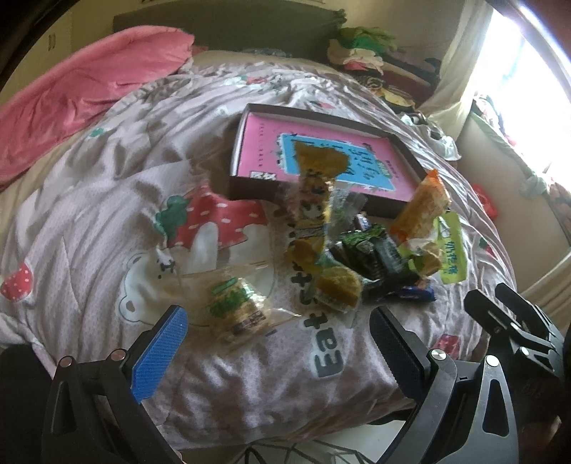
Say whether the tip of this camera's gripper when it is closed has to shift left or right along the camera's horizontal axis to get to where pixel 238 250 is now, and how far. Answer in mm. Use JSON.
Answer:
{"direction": "left", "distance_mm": 36}

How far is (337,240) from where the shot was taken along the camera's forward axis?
204mm

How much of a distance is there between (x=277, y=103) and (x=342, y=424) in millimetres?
579

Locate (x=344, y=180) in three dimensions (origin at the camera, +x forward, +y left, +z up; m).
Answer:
(0.278, -0.085, 0.086)

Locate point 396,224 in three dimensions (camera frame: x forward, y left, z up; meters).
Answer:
(0.229, -0.133, 0.023)

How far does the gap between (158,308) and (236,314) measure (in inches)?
2.79

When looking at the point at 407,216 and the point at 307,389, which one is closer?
the point at 307,389

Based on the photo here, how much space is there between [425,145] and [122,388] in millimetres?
716

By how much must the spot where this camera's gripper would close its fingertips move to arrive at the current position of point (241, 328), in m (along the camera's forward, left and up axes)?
(0.006, 0.026, -0.021)

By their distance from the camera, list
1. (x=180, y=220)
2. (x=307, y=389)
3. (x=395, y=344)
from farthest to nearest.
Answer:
(x=180, y=220), (x=307, y=389), (x=395, y=344)

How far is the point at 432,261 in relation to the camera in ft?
0.584

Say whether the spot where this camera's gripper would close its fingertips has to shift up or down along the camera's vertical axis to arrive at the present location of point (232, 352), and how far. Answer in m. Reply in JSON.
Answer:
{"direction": "down", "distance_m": 0.044}

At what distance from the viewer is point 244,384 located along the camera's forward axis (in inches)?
5.29

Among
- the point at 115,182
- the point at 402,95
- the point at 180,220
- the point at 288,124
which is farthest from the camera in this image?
the point at 402,95

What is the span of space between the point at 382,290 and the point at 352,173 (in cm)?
18.2

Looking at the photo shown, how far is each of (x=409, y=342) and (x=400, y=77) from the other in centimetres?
196.8

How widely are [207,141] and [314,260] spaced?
0.730 ft

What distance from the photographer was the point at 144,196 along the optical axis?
0.654 feet

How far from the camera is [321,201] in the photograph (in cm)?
14.7

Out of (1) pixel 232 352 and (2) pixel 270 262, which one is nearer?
(1) pixel 232 352

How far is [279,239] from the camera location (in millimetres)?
205

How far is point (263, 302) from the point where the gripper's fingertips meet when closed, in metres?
0.018

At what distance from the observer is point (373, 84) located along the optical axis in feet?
3.918

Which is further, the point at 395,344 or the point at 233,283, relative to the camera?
the point at 233,283

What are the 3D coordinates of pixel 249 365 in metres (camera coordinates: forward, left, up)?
(0.143, 0.023, -0.088)

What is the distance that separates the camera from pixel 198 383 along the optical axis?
0.128 m

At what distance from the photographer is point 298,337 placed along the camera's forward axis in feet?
0.523
